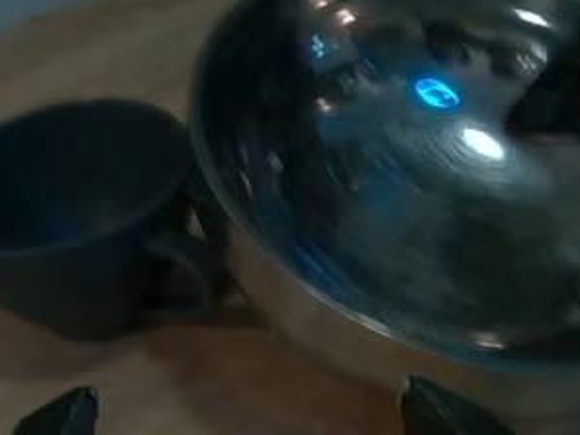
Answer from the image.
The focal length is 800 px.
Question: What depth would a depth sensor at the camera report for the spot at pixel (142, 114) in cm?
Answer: Roughly 31.5 cm from the viewpoint.

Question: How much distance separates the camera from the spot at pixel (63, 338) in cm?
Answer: Estimated at 29.2 cm.

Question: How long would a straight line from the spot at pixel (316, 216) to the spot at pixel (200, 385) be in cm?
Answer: It comes to 7.1 cm.

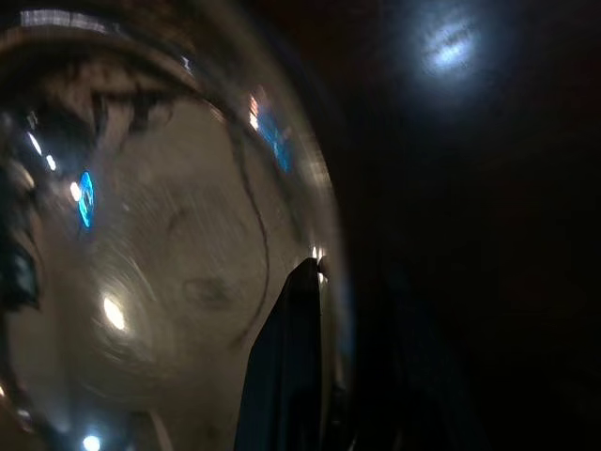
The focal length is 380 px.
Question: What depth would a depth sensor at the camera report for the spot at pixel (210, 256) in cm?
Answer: Roughly 11.9 cm from the viewpoint.

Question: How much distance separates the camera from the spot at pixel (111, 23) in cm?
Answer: Estimated at 10.5 cm.

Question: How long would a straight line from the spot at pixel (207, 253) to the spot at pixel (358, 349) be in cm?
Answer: It comes to 6.2 cm.

